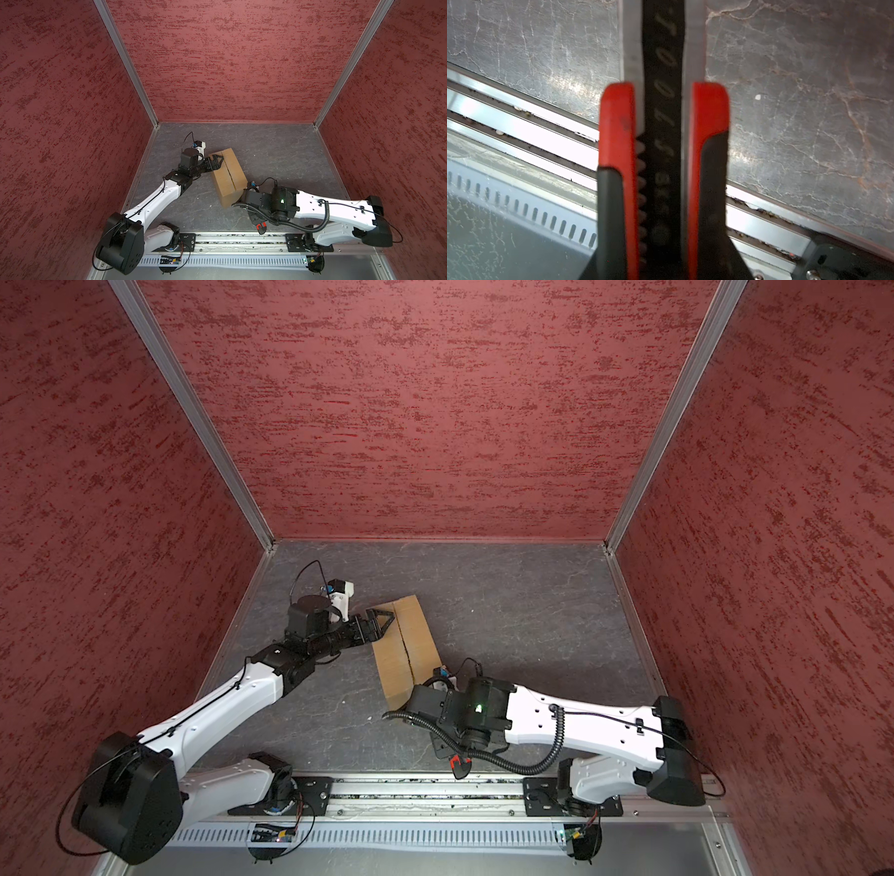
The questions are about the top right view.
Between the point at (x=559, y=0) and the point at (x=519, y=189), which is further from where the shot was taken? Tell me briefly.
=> It's the point at (x=519, y=189).
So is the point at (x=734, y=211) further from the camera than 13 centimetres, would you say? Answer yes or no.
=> yes
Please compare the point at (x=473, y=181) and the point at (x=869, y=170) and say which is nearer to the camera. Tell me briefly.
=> The point at (x=869, y=170), by the look of it.
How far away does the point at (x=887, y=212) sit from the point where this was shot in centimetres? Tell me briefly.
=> Close to 24.8 centimetres.
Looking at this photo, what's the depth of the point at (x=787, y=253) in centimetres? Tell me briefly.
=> I'd say 28.2 centimetres.
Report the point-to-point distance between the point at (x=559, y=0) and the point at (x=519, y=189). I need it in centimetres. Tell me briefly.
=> 18.1 centimetres
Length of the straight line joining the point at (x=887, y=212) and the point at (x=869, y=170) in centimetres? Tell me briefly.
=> Around 4.3 centimetres.
